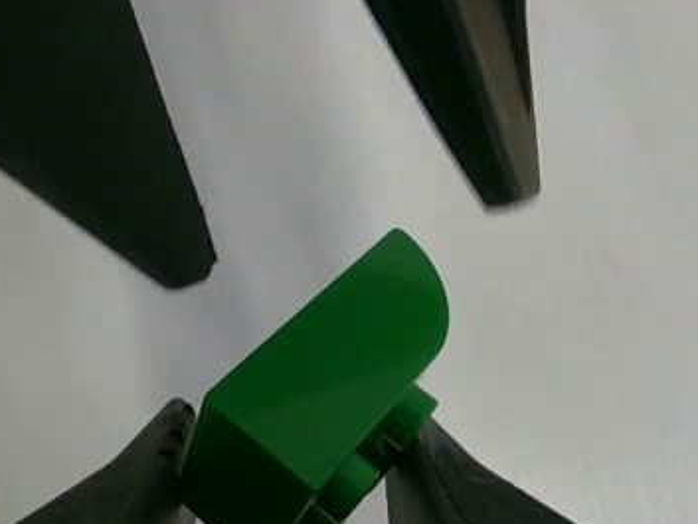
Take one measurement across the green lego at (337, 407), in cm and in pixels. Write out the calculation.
True span ≈ 2.6 cm
Edge pixels: (265, 343), (394, 457)
Apparent span = √((394 − 265)² + (457 − 343)²) = 172 px
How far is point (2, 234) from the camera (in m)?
0.37
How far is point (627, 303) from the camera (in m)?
0.34
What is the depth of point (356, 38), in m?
0.38
